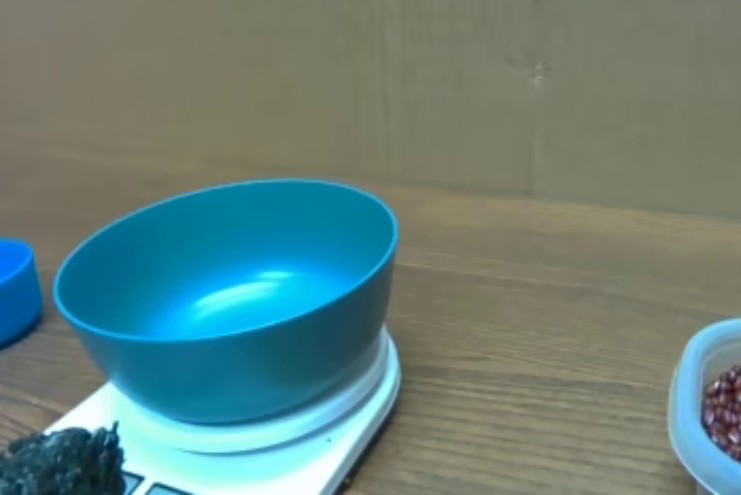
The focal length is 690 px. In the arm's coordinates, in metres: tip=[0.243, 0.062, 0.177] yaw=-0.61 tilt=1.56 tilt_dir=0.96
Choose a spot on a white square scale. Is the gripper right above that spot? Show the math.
White square scale: pixel (228, 485)
Going straight down, the gripper lands: below the picture
Error right in the picture ≈ -0.110 m
Error up in the picture ≈ 0.157 m
Picture right, in the arm's axes = (cos(yaw), sin(yaw)) = (cos(-0.61), sin(-0.61)) = (0.820, -0.573)
Picture up, in the arm's axes = (-sin(yaw), cos(yaw)) = (0.573, 0.820)
Move = error right × picture right + error up × picture up = -0.110 × (0.820, -0.573) + 0.157 × (0.573, 0.820) = (0.000, 0.192) m
Goal = tip + move = (0.243, 0.062) + (0.000, 0.192) = (0.243, 0.254) m
Distance to move = √(0.000² + 0.192²) = 0.192 m
Lined up (within 0.02 m)? 0.192 ≥ 0.02, so no
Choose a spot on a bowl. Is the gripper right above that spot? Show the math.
Bowl: pixel (219, 294)
Going straight down, the gripper lands: below the picture
Error right in the picture ≈ -0.152 m
Error up in the picture ≈ 0.287 m
Picture right, in the arm's axes = (cos(yaw), sin(yaw)) = (cos(-0.61), sin(-0.61)) = (0.820, -0.573)
Picture up, in the arm's axes = (-sin(yaw), cos(yaw)) = (0.573, 0.820)
Move = error right × picture right + error up × picture up = -0.152 × (0.820, -0.573) + 0.287 × (0.573, 0.820) = (0.040, 0.322) m
Goal = tip + move = (0.243, 0.062) + (0.040, 0.322) = (0.283, 0.384) m
Distance to move = √(0.040² + 0.322²) = 0.324 m
Lined up (within 0.02 m)? 0.324 ≥ 0.02, so no
